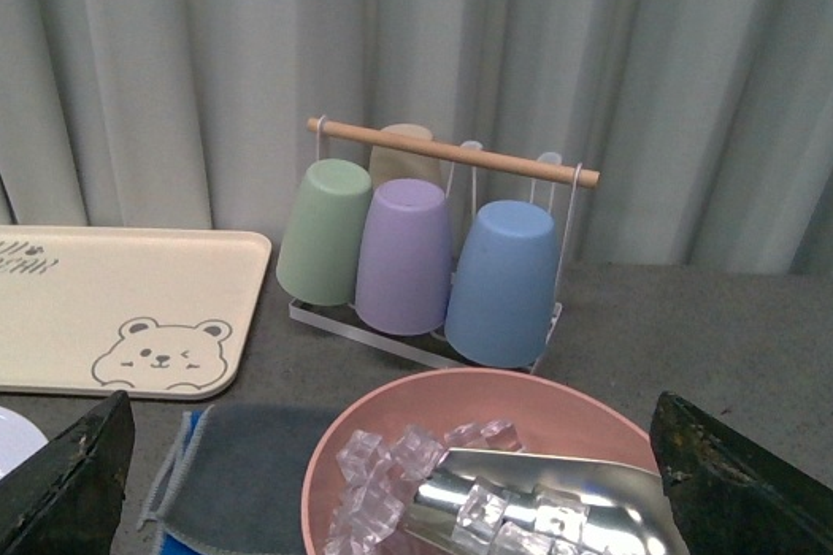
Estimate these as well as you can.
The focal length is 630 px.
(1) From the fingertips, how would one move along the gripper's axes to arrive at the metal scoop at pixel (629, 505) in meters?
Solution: right: 0.14 m, down: 0.18 m and forward: 0.13 m
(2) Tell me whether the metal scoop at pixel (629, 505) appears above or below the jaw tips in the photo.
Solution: below
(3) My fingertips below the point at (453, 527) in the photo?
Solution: no
